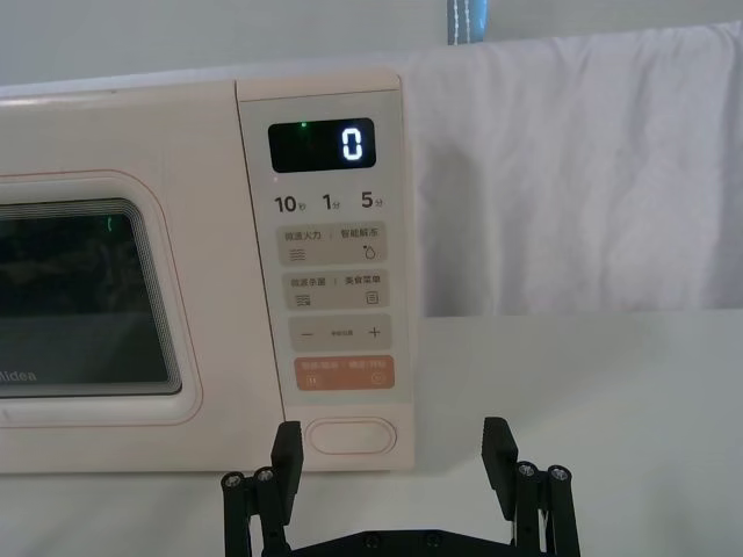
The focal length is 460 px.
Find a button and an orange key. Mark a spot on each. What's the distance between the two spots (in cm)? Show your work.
Button: pixel (351, 436), depth ≈ 28.8 cm
Orange key: pixel (344, 374), depth ≈ 27.2 cm
Difference in the image plane ≈ 4.3 cm
Depth difference = 28.8 - 27.2 = 1.6 cm
Total distance = √(difference in the image plane² + depth difference²) = √(4.3² + 1.6²) = 4.6 cm
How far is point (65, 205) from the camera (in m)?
0.25
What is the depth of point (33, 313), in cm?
27.6
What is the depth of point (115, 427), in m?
0.30
